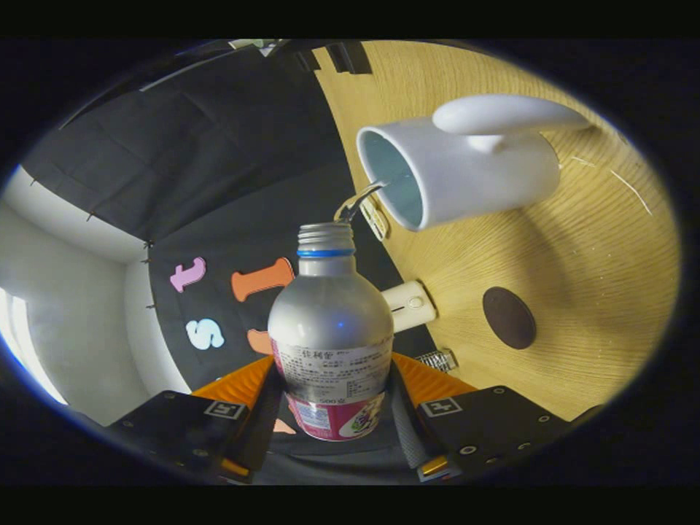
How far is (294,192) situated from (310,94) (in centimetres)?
53.3

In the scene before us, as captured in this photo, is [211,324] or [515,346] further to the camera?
[211,324]

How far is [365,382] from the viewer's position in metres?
0.101

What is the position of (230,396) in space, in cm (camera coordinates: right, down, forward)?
(-5.2, 6.9, 8.1)

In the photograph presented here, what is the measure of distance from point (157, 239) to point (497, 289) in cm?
140.4

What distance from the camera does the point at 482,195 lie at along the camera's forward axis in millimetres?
124

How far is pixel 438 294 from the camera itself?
499 millimetres

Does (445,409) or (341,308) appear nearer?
(445,409)

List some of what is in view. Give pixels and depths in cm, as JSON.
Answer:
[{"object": "cup", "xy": [459, 175], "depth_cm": 11.5}, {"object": "bottle", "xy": [331, 328], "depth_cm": 9.4}]

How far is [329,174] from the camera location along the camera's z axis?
3.343 feet

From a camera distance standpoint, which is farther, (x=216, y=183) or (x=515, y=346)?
(x=216, y=183)

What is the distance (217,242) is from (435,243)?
0.991 metres

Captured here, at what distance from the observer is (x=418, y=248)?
49.4 centimetres

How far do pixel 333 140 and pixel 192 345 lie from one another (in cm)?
124.6

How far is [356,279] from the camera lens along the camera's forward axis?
0.112 m

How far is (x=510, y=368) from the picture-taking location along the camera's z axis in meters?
0.274

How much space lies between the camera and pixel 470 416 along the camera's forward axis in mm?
59

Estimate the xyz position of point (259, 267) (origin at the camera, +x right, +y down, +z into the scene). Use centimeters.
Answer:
(-38.2, 2.1, 96.8)
